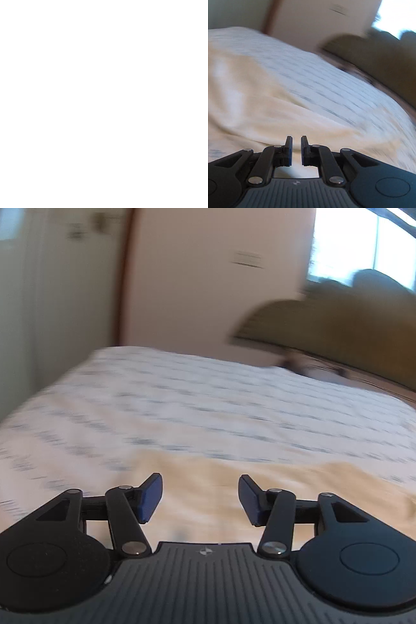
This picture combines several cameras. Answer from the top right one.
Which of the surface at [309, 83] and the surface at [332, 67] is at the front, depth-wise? The surface at [309, 83] is closer.
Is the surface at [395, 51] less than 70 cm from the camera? no
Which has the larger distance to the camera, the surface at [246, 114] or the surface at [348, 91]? The surface at [348, 91].
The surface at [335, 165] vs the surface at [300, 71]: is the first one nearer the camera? yes
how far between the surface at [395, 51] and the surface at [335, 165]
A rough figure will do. It comes to 155 cm.
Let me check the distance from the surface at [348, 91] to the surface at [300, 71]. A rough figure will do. Close to 19 cm.
